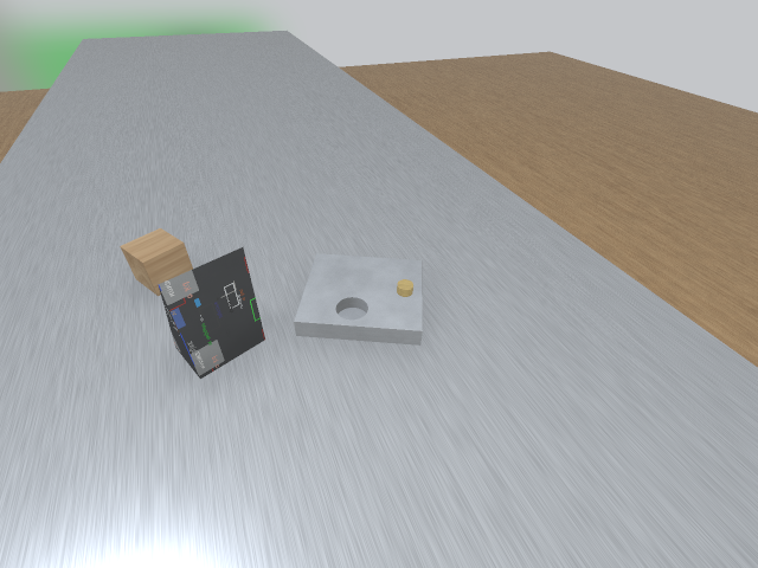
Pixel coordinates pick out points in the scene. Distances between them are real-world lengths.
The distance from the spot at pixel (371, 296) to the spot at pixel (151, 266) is 8.0 inches.
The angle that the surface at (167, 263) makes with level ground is 90°.
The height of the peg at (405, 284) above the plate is 0.3 inches.
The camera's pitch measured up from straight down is 49°.
